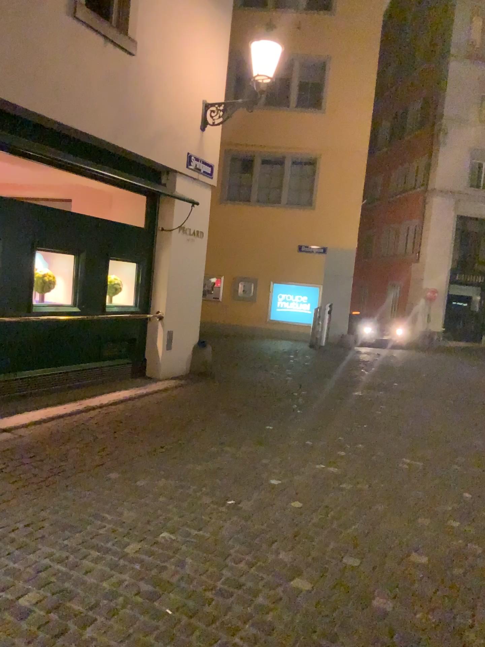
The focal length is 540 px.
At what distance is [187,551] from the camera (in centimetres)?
299

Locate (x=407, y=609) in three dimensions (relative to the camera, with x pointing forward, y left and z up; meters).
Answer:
(2.65, -0.82, -1.44)

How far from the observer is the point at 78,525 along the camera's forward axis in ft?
10.6

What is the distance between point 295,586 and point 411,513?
4.56ft

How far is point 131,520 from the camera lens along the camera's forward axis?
3.33m

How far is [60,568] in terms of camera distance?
9.01ft

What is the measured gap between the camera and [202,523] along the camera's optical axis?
3350 millimetres

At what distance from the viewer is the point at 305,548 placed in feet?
10.3

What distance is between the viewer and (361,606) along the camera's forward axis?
2629 millimetres

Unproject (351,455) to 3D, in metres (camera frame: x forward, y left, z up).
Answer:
(4.85, -0.99, -1.25)

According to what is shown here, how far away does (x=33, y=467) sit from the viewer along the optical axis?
13.6ft

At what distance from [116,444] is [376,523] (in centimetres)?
240

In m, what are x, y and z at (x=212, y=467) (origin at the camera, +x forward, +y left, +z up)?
(4.39, 0.24, -1.23)

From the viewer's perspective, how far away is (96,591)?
2.56 meters
